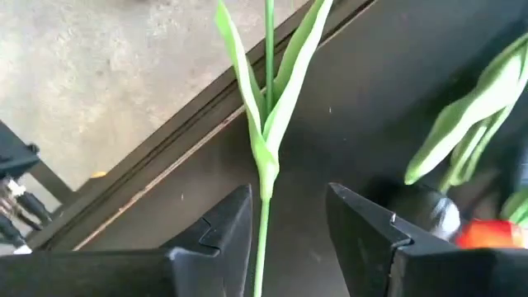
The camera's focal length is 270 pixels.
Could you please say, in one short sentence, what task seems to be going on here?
The gripper seems to be positioned to pick up a leafy green stem.
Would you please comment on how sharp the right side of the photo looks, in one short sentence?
The right side of the photo looks soft and blurry.
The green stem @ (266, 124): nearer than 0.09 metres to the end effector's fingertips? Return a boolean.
true
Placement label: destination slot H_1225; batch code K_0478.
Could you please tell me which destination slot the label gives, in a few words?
Slot H_1225
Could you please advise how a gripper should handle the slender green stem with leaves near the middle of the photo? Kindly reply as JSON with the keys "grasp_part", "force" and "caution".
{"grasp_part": "the bare stem below the leaves", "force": "gentle", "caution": "avoid crushing the stem or bending the leaves"}
